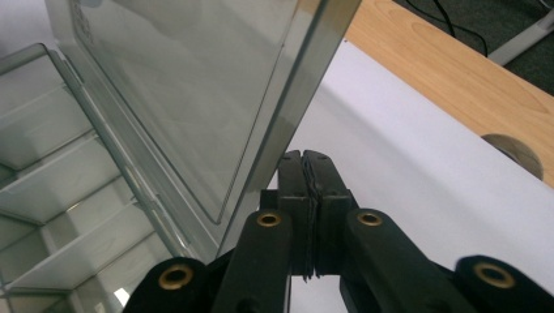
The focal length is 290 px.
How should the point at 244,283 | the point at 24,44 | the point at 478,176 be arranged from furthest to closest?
the point at 24,44
the point at 478,176
the point at 244,283

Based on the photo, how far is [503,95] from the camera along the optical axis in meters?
0.235

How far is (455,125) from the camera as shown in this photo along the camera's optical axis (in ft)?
0.663

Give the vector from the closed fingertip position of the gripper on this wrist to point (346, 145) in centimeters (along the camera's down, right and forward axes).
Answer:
(-1.4, 4.0, 8.5)

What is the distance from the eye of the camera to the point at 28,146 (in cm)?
18.3

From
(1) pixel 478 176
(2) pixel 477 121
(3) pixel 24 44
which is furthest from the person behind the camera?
(3) pixel 24 44

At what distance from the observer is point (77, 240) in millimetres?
129

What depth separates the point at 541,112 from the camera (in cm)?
22.7

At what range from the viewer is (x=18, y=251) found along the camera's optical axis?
16.6cm

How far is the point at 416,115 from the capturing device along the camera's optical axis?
8.15 inches

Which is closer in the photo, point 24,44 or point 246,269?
point 246,269

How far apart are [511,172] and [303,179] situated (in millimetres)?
175

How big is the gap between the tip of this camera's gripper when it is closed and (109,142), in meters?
0.109

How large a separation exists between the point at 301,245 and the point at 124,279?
0.128m

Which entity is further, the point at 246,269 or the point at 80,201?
the point at 80,201

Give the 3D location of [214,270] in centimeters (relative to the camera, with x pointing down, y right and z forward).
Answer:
(2.5, -1.3, 6.1)

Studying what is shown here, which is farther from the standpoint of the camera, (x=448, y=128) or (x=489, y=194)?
(x=448, y=128)

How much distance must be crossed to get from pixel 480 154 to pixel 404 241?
0.171m

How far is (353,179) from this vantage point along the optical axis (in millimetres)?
186

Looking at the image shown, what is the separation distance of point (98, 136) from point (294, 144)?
11.8cm

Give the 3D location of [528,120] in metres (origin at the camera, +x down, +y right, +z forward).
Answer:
(-0.029, 0.199, 0.223)

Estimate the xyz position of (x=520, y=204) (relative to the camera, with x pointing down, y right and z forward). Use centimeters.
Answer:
(3.0, 15.2, 17.5)

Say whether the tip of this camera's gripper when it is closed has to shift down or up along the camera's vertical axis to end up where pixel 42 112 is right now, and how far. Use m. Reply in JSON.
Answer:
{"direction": "up", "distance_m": 0.033}

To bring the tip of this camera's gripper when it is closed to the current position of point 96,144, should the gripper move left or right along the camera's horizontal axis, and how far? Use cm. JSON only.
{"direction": "left", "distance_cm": 10.8}

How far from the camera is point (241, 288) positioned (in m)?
0.051

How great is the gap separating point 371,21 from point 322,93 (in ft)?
0.398

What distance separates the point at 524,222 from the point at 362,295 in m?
0.166
